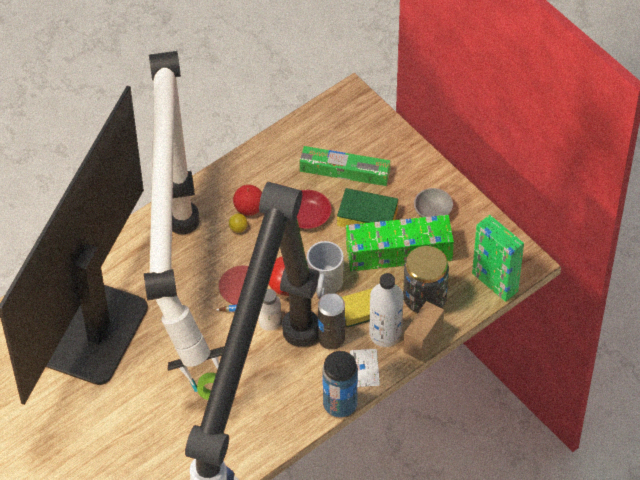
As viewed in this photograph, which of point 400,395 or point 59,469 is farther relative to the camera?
point 400,395

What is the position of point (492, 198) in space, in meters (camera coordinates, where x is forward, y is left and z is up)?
(4.771, -0.389, 0.093)

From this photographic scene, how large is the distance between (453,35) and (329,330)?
73.8cm

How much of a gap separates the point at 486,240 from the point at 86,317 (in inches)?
31.82

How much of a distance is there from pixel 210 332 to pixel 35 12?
1.990m

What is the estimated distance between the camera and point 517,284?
14.119 ft

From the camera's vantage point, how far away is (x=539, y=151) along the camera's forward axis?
447.2 cm

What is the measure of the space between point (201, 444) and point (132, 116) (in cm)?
74.1

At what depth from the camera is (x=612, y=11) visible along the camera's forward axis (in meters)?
5.979

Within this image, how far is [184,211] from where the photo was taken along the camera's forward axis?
172.24 inches

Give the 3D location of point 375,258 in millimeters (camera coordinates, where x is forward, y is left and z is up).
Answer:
(4334, -114, -38)

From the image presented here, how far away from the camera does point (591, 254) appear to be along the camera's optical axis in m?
4.533

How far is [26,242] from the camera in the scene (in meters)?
5.537

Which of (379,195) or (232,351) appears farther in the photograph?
(379,195)

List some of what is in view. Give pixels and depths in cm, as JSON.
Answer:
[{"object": "jar", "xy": [340, 384], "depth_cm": 405.6}]

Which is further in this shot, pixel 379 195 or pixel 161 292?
pixel 379 195

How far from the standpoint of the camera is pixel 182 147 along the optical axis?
426.5 centimetres

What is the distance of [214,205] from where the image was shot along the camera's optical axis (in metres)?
4.462
